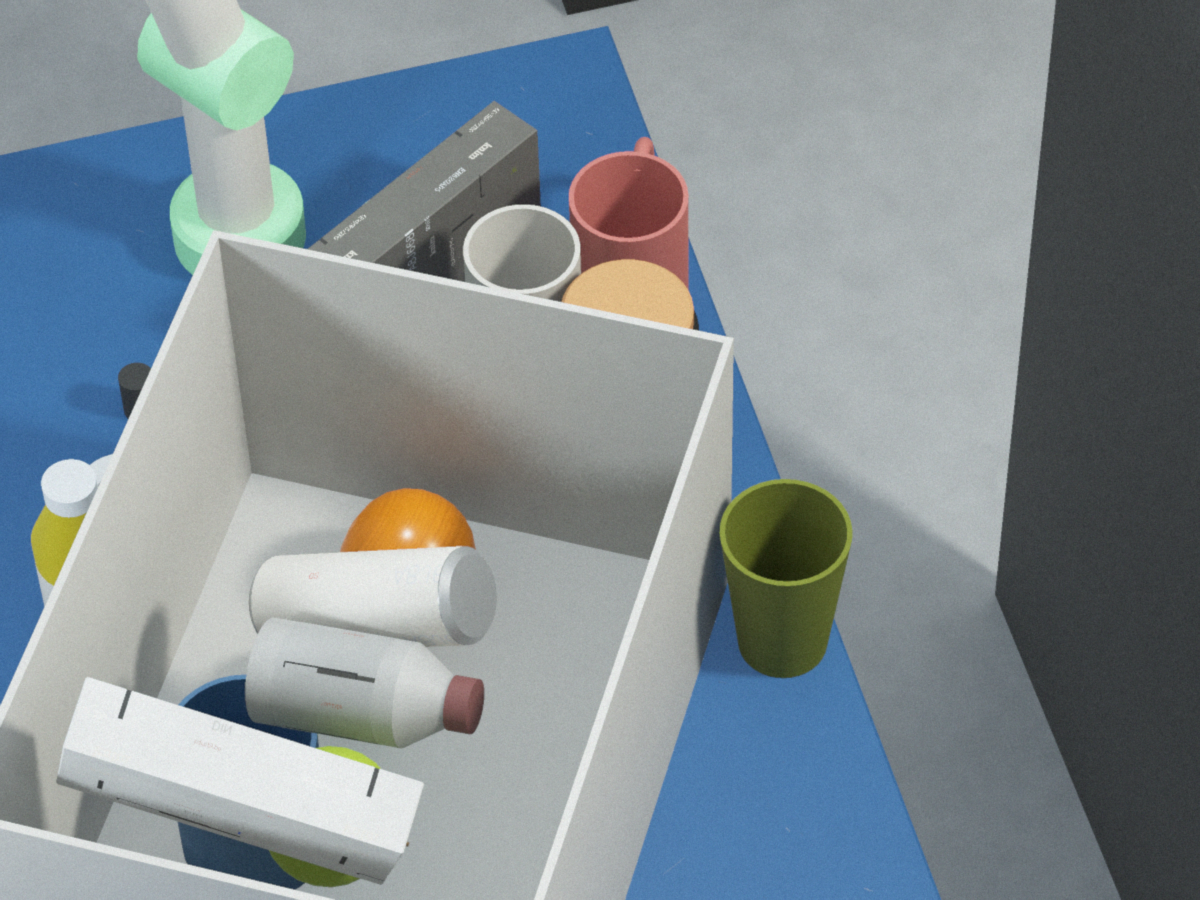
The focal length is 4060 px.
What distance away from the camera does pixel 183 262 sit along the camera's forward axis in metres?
2.528

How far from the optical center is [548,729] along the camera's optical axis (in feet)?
7.602

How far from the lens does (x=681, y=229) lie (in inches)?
96.31

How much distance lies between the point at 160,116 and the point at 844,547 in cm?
153.5

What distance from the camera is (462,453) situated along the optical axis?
235.7 centimetres

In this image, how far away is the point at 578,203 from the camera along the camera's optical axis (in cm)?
247.2

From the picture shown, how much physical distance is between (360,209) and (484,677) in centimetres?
30.5

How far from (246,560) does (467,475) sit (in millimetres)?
142

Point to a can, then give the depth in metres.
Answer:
(381,593), 2.172 metres

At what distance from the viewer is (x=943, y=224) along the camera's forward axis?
3574mm

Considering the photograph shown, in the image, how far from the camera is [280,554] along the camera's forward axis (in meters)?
2.396

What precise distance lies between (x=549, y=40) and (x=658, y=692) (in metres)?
0.595

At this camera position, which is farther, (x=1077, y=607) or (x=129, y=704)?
(x=1077, y=607)

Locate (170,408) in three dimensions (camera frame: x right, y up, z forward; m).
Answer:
(-0.237, 0.023, 2.240)

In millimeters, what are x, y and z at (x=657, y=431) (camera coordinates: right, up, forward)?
(32, 10, 2288)

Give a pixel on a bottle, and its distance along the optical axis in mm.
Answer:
(356,685), 2145 mm

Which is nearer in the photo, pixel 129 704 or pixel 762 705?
pixel 129 704

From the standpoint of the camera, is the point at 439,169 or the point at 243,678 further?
the point at 439,169

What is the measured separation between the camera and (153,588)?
228.1 cm
